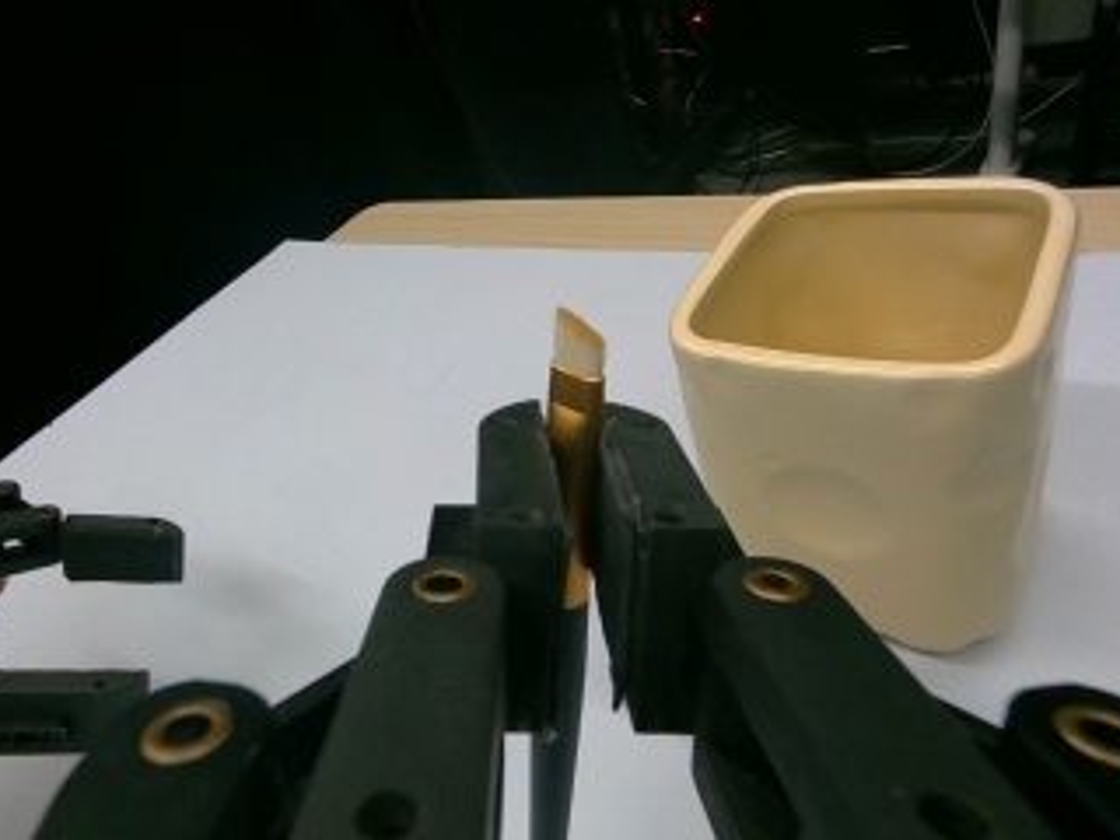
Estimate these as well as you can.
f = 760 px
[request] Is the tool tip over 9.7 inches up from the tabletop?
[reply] no
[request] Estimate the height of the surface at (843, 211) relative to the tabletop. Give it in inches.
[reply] Its height is 4.1 inches.
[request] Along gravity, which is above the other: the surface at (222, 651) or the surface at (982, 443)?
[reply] It's the surface at (982, 443).
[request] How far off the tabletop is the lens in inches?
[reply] The camera is at 8.9 inches.
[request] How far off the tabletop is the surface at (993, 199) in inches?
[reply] Its height is 4.2 inches.
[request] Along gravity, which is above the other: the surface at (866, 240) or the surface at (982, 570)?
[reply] The surface at (866, 240) is higher.
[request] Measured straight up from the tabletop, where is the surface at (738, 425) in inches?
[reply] It's 3.5 inches up.
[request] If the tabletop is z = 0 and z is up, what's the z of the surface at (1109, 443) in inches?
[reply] Its height is 0.0 inches.
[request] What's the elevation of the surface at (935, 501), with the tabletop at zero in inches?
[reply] Its height is 2.9 inches.
